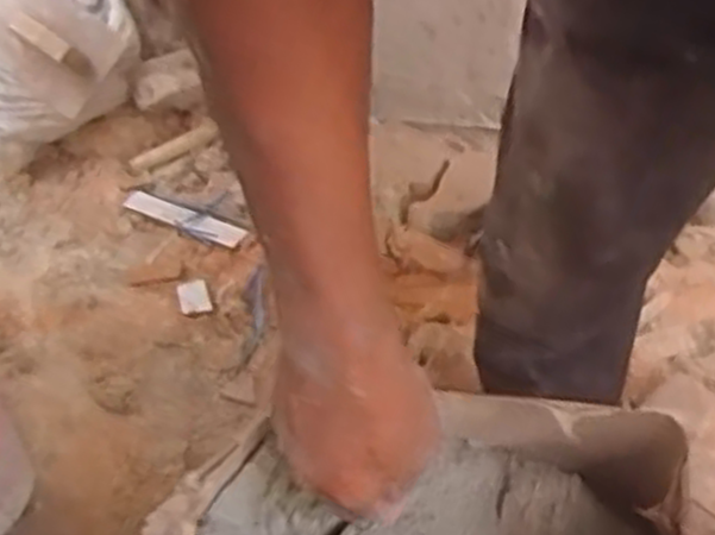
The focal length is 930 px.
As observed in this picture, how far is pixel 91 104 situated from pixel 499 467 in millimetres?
1146

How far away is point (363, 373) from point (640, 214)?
27.2cm

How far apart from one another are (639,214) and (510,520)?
21.9 cm

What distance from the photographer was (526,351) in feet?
2.370

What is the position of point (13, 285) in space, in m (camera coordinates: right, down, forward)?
(-0.525, 0.030, 1.437)

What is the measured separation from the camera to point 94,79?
151.2 cm

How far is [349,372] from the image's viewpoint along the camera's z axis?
43.1 cm

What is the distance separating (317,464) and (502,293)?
283mm

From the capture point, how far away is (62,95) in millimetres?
1493

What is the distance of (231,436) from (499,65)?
74.3 cm

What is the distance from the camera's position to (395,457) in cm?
45.7

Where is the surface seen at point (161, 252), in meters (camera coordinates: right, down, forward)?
(-0.293, -0.020, 1.406)

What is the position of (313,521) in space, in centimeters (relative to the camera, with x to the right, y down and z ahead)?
(-2.6, 15.4, 55.8)

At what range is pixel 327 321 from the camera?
415mm

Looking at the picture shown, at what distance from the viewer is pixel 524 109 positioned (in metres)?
0.619

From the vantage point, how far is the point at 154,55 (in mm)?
1561

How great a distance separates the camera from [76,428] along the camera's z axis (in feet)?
3.708
